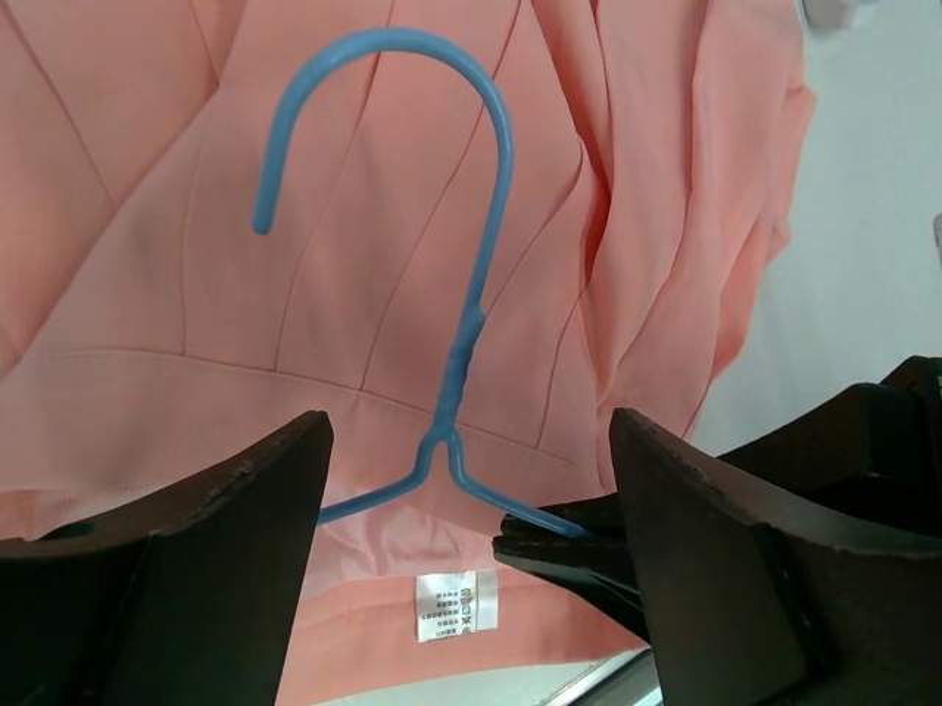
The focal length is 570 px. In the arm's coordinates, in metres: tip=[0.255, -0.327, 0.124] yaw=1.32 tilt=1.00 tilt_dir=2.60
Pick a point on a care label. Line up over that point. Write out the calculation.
Care label: at (459, 606)
Where the gripper would land: (381, 407)
Offset right in the picture ≈ 0.040 m
Offset up in the picture ≈ -0.090 m
Picture right, in the arm's axes = (cos(yaw), sin(yaw)) = (cos(1.32), sin(1.32)) = (0.248, 0.969)
Picture up, in the arm's axes = (-sin(yaw), cos(yaw)) = (-0.969, 0.248)
Move = offset right · picture right + offset up · picture up = 0.040 · (0.248, 0.969) + (-0.090) · (-0.969, 0.248) = (0.097, 0.016) m
New position = tip + move = (0.255, -0.327) + (0.097, 0.016) = (0.352, -0.311) m
Distance to move = √(0.097² + 0.016²) = 0.098 m
Lined up already (within 0.02 m)? 0.098 ≥ 0.02, so no
